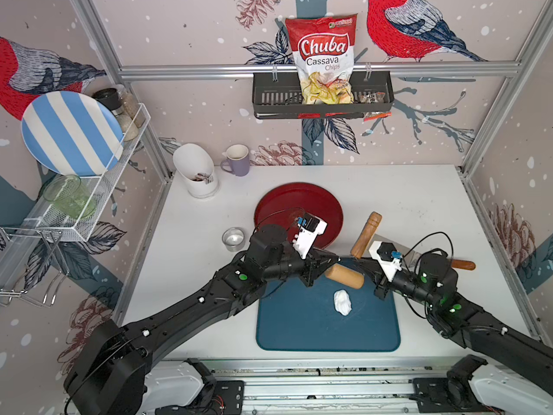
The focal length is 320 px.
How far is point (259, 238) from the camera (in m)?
0.598
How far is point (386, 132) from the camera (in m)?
1.188
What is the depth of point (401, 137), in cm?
119.9
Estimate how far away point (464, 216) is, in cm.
110.0
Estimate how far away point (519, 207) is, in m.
0.987
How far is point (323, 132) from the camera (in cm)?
118.0
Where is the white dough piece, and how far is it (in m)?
(342, 303), 0.873 m
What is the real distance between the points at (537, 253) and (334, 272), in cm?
64.1
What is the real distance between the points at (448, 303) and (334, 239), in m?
0.428
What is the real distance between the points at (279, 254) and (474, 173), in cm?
99.5
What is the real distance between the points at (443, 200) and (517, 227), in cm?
23.7
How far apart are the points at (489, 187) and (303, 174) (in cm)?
68.4
